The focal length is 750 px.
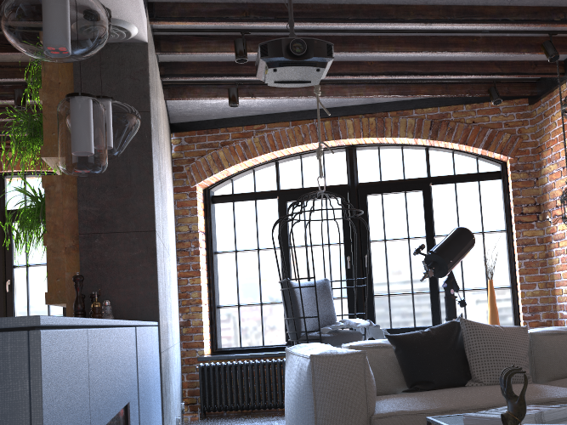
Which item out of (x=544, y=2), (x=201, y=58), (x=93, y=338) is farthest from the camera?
(x=201, y=58)

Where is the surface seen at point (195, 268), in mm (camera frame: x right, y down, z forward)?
(-821, 522, 7098)

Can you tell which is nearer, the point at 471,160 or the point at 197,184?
the point at 197,184

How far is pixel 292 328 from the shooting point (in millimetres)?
5323

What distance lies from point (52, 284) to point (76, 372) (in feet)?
9.38

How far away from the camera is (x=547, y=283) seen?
21.0 feet

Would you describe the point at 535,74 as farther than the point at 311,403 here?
Yes

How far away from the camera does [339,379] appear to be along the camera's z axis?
329 centimetres

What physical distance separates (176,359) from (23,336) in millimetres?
4847

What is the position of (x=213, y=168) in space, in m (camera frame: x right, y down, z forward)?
(-0.65, -0.41, 7.15)

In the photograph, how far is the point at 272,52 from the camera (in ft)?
13.5

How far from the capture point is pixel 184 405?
6.96 meters

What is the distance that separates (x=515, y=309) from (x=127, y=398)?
493 centimetres

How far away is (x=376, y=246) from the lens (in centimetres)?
4455

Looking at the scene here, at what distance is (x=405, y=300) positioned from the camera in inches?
1727

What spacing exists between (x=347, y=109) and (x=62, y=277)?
3483 millimetres

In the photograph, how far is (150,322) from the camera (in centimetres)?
358

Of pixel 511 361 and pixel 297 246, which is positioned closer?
pixel 511 361

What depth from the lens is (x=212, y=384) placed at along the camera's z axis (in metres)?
6.65

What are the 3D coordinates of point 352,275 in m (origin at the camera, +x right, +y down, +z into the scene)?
(0.65, 0.60, 7.04)

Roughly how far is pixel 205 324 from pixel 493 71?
342cm

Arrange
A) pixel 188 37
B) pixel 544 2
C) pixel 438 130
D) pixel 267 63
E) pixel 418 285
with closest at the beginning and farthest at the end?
1. pixel 267 63
2. pixel 544 2
3. pixel 188 37
4. pixel 438 130
5. pixel 418 285

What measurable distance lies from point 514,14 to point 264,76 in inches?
67.8
